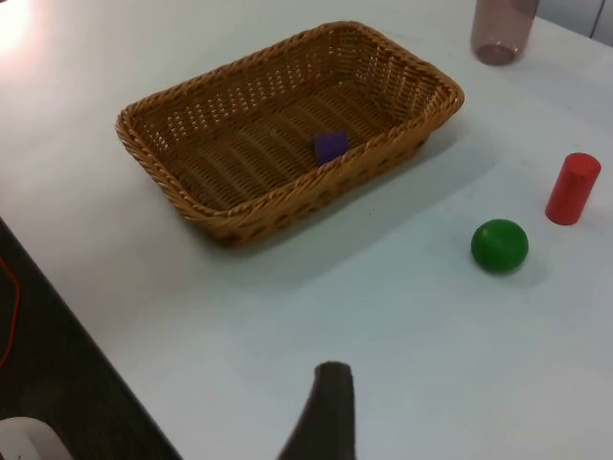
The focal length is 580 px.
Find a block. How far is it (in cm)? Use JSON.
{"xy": [332, 146], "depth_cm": 55.4}
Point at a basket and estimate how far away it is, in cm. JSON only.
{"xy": [279, 216], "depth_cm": 49.6}
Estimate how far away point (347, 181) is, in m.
0.54
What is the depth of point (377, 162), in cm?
54.7
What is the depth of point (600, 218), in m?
0.53
